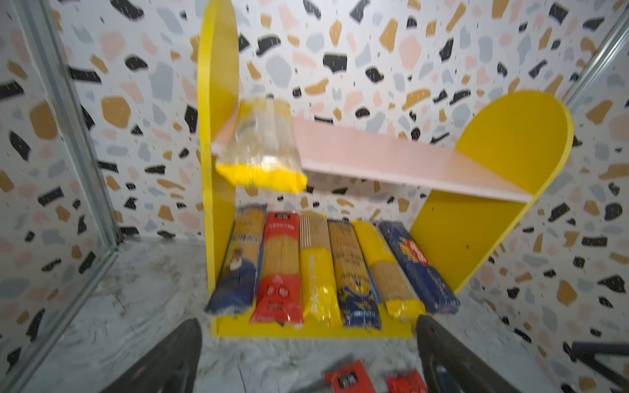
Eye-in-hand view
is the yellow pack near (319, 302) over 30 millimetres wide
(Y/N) Y
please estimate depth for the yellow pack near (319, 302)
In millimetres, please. 388 millimetres
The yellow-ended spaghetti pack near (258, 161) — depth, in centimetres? 18.8 centimetres
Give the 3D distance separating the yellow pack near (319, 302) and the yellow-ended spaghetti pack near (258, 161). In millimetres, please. 283 millimetres
